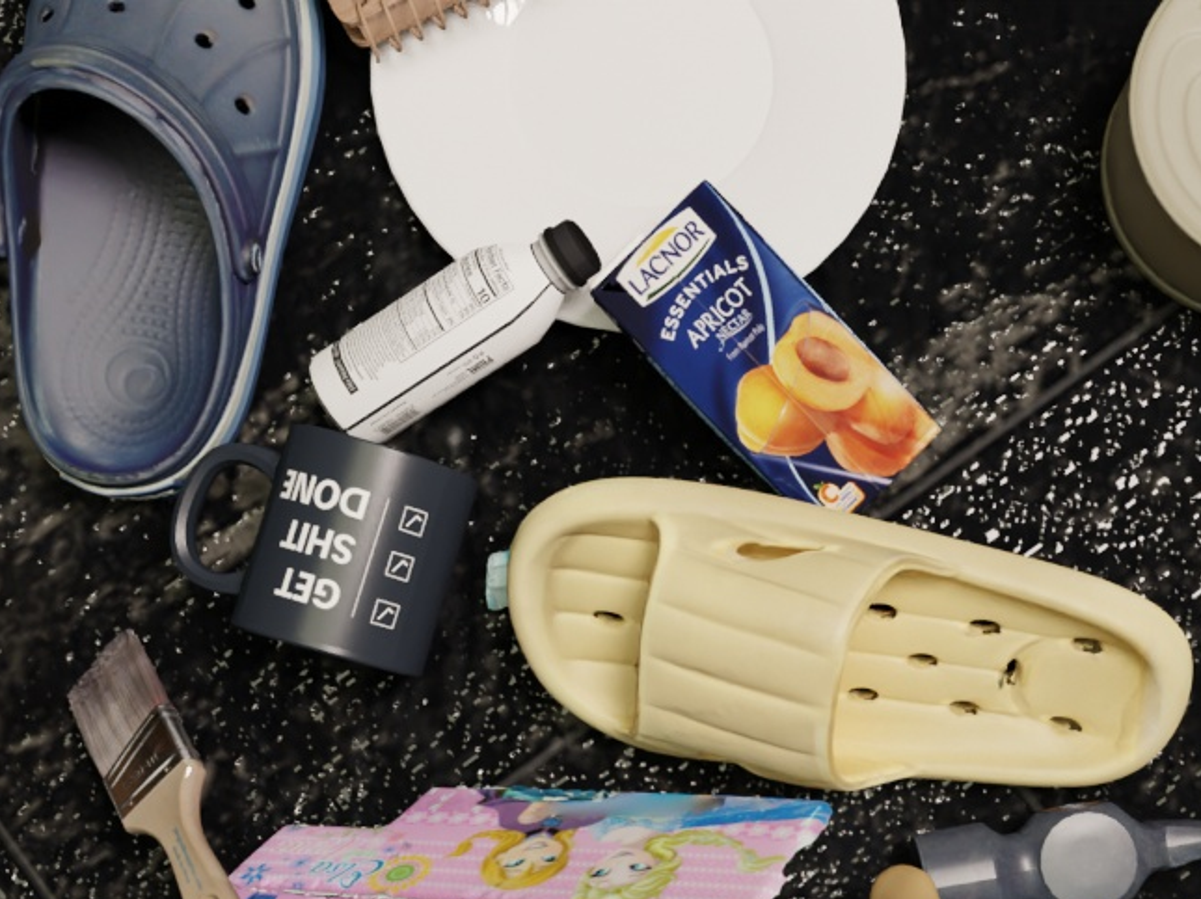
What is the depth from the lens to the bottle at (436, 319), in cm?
64.6
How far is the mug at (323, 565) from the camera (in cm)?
63.9
